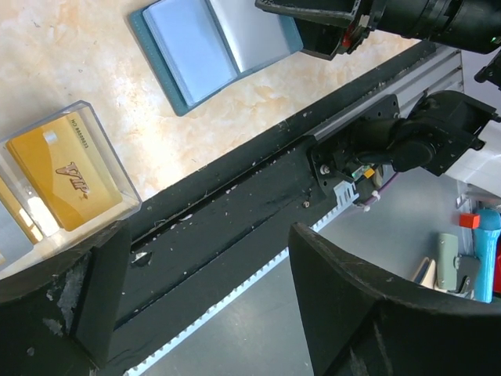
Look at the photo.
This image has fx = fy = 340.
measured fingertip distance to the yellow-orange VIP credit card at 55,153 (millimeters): 176
